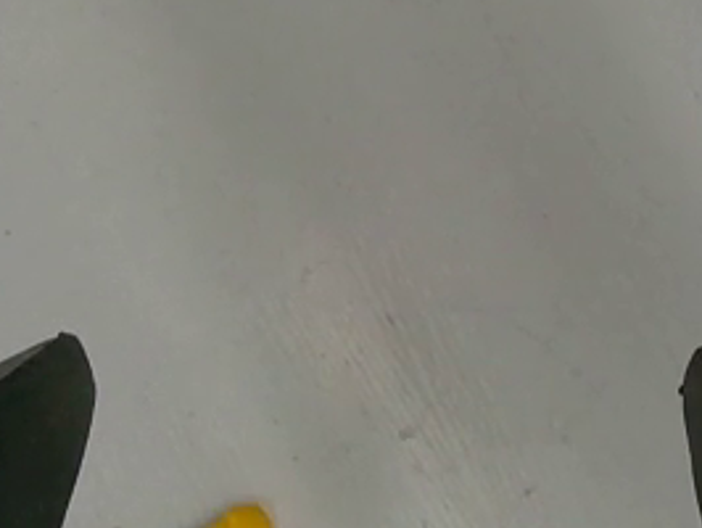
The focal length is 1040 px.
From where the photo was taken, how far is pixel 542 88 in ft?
1.250

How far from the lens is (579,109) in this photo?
38.1cm

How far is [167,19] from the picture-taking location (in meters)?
0.373

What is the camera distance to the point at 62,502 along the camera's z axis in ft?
0.468

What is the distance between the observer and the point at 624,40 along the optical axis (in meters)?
0.386

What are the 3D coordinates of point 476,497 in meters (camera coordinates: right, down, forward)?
(0.044, 0.081, 0.358)

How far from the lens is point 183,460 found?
0.352m

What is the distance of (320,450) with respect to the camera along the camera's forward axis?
356mm

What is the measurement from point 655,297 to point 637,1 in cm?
11.4

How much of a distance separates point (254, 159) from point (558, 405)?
13.8 cm

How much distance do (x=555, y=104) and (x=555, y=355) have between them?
93 millimetres

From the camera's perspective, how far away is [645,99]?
15.10 inches

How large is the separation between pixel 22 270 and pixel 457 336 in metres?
0.150

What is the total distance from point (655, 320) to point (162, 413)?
178 mm

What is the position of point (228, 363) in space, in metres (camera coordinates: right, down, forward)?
(-0.041, 0.034, 0.358)

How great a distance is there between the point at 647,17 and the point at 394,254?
136mm

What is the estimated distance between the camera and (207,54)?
14.67 inches

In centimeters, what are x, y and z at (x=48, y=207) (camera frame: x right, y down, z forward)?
(-10.2, -1.9, 36.1)
